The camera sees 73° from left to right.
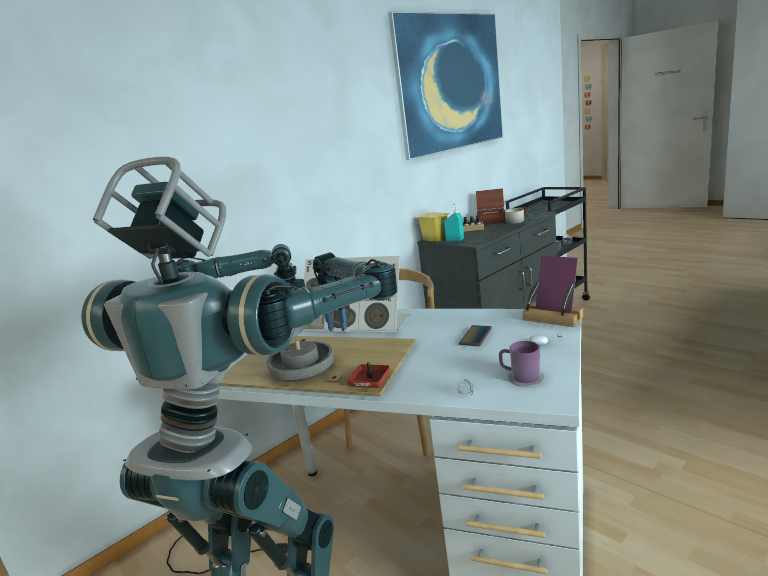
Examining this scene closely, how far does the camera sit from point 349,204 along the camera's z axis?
271.3cm

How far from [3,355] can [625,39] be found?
6519 millimetres

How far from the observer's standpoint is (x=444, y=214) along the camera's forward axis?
299.1 cm

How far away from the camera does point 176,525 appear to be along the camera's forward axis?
135.2cm

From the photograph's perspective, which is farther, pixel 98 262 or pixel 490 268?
pixel 490 268

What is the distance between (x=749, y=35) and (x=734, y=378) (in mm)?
3880

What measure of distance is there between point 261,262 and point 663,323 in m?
2.864

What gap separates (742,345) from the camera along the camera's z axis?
9.895ft

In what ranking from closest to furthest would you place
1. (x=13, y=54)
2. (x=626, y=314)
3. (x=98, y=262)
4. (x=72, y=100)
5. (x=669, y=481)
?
(x=13, y=54), (x=72, y=100), (x=98, y=262), (x=669, y=481), (x=626, y=314)

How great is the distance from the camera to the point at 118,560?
211.2 cm

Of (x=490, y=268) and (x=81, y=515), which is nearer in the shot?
(x=81, y=515)

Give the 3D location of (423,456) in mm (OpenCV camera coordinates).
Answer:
(187, 799, 2467)

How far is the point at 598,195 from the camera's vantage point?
7.486m

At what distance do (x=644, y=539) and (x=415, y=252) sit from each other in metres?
1.834

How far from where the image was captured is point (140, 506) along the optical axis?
2.170 m

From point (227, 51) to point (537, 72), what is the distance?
2425 mm

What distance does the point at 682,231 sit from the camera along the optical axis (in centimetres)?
527.6

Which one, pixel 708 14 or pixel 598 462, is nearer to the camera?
pixel 598 462

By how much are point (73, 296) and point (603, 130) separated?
27.482 ft

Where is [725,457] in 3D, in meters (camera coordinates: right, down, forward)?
(1.433, 0.711, 2.183)

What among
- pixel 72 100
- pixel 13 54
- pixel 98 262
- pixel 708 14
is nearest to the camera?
pixel 13 54

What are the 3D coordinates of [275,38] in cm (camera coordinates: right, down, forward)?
(-47.9, -110.1, 229.4)

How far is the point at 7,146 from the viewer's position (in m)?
1.696
